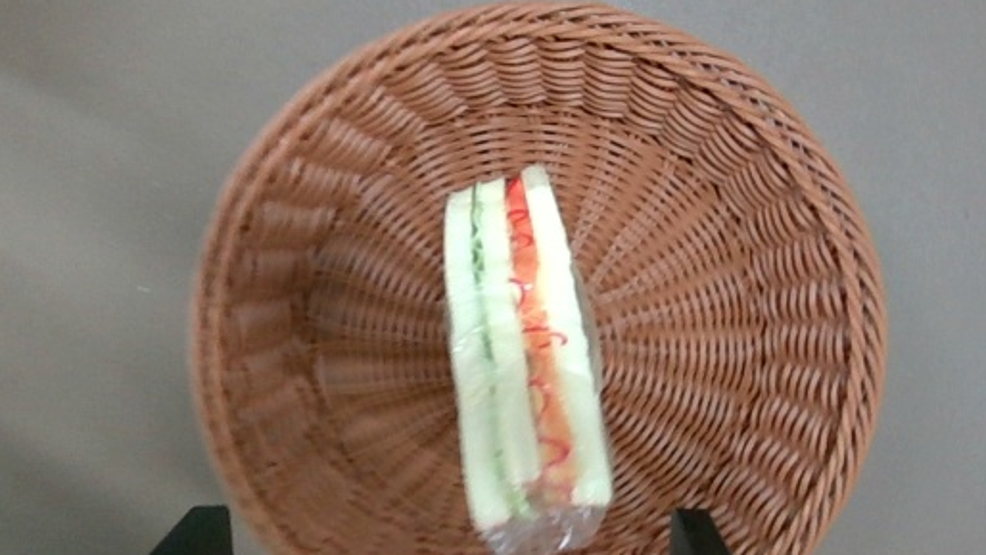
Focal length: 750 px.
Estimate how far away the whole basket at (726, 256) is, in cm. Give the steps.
Actual size: about 28.8 cm
Opposite edges: (248, 519), (826, 155)
Apparent size = sqrt((826 - 248)^2 + (519 - 155)^2) = 683 px
Depth = focal length * actual size / apparent size = 750 * 28.8 / 683 = 31.6 cm
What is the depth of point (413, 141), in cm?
34.3
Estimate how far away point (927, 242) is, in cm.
35.8
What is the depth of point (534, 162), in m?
0.343
